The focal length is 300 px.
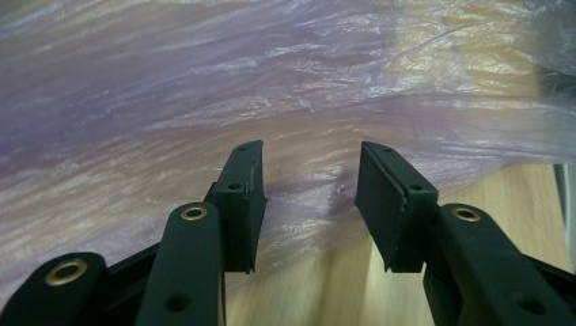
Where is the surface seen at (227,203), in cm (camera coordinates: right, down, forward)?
(-1.6, 1.1, 7.9)

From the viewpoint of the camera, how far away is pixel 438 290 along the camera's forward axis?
72mm

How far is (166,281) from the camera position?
0.054 metres

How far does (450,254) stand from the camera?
6.6 centimetres

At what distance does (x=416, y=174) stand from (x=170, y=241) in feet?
0.226

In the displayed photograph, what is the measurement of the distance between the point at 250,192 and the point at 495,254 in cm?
6.0

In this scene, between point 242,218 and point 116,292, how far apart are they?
0.033 meters

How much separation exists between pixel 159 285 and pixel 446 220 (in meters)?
0.066

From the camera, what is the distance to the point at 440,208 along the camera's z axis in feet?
0.252

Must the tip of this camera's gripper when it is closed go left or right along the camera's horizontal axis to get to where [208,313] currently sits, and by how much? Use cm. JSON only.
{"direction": "left", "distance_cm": 2.2}

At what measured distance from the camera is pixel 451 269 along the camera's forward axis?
0.064 meters

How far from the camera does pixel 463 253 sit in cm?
6.2

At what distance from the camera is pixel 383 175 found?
0.091 meters

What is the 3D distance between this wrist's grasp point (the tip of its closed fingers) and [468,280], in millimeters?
63

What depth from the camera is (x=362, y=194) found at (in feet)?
0.381

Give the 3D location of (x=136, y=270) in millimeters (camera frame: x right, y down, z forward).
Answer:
(-36, 25, 69)

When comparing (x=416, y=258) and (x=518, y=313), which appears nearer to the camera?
(x=518, y=313)

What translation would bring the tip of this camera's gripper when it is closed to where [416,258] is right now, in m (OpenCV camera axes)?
(0.027, 0.020, -0.029)

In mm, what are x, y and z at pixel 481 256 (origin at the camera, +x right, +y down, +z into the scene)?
(40, 19, 61)

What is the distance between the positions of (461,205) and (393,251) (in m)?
0.022

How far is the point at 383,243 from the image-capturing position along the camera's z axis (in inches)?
3.56

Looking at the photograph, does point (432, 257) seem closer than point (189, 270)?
No

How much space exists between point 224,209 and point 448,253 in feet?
0.183

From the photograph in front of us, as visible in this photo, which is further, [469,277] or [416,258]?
[416,258]
